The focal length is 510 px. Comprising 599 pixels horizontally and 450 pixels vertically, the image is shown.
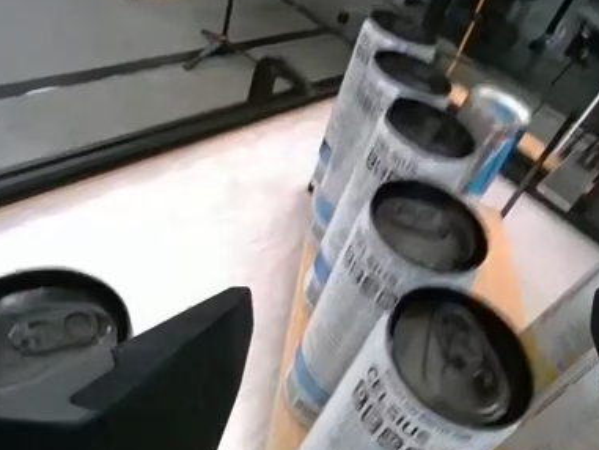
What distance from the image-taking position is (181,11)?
2549mm

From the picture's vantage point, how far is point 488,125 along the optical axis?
1.163 ft

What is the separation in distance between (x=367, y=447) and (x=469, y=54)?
139.13 inches

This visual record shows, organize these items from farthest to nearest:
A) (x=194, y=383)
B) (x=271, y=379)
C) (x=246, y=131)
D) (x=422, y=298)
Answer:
(x=246, y=131), (x=271, y=379), (x=422, y=298), (x=194, y=383)

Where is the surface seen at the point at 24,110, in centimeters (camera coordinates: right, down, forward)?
(-87.8, -36.9, 177.0)

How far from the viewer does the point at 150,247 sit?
0.427 meters

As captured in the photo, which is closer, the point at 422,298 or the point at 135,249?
the point at 422,298

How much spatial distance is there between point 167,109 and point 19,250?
1676 millimetres

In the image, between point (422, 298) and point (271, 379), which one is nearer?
point (422, 298)

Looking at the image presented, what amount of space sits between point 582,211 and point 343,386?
1.822 feet

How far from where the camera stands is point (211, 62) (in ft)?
7.584

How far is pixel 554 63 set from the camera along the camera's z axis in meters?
3.094

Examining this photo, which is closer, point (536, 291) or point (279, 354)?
point (279, 354)

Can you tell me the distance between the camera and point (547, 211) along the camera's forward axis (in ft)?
2.055

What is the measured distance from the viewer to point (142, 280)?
1.318ft

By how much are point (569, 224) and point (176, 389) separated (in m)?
0.654

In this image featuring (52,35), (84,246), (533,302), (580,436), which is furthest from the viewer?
(52,35)

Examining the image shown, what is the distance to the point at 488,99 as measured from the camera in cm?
37.2

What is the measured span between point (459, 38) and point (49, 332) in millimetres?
3113

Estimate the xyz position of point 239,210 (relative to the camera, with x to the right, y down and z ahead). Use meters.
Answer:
(-0.053, -0.014, 0.483)

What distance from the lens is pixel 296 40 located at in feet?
8.888

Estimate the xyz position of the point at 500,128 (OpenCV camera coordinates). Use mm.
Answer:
(146, -70, 353)

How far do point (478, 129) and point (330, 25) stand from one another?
9.231 feet
